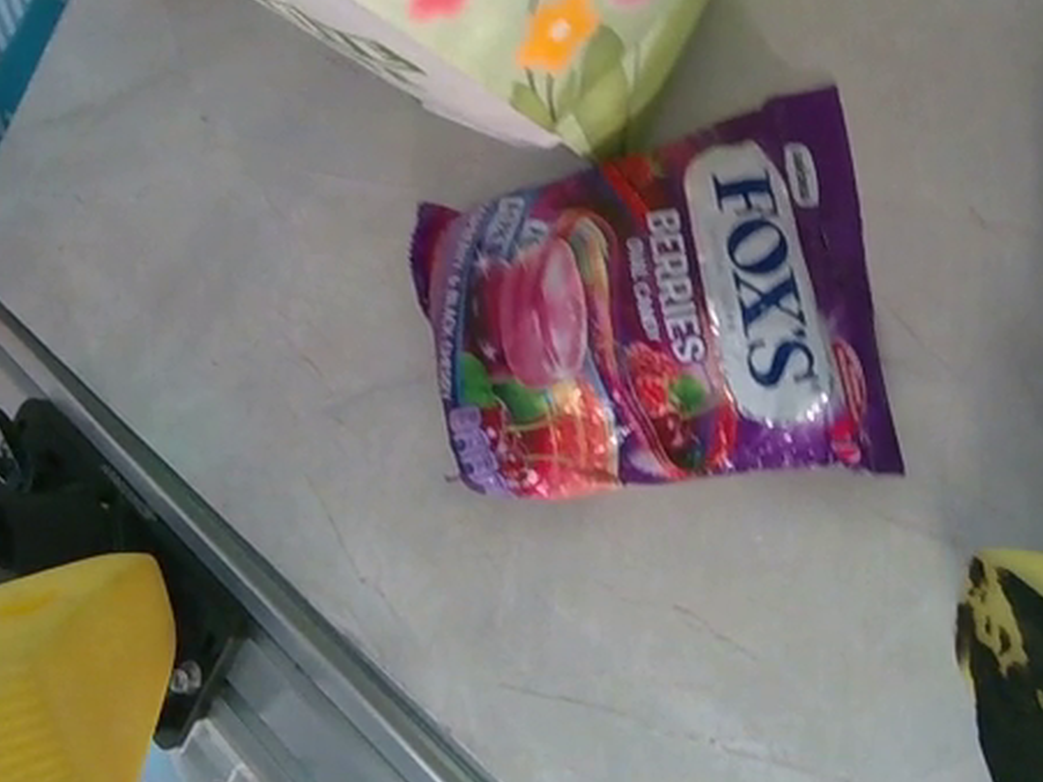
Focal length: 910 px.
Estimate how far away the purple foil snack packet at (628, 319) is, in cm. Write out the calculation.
Physical size ≈ 14.6 cm
Endpoints: (438, 352), (864, 280)
Apparent size = √((864 - 438)² + (352 - 280)²) = 432 px
Distance from the camera = focal length × physical size / apparent size = 910 × 14.6 / 432 = 30.8 cm
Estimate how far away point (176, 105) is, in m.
0.492
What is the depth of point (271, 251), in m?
0.436
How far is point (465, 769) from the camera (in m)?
0.336
